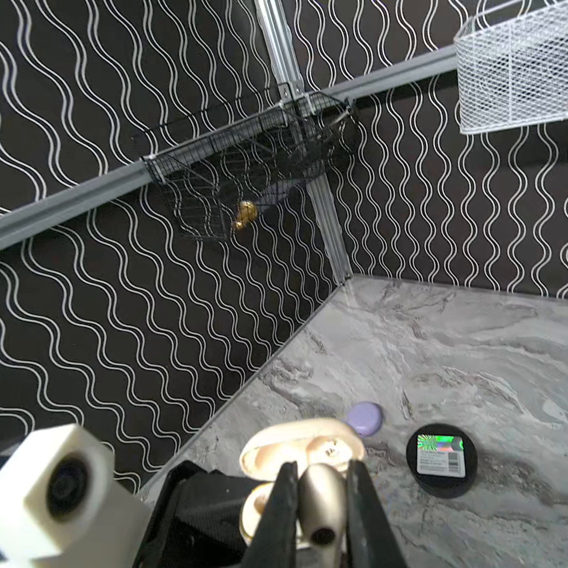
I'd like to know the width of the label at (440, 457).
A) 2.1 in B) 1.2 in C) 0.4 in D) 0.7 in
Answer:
A) 2.1 in
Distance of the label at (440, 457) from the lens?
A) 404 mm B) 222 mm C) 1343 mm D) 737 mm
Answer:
A) 404 mm
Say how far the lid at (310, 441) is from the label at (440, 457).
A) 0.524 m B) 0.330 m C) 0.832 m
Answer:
B) 0.330 m
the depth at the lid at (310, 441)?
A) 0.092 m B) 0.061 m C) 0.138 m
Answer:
C) 0.138 m
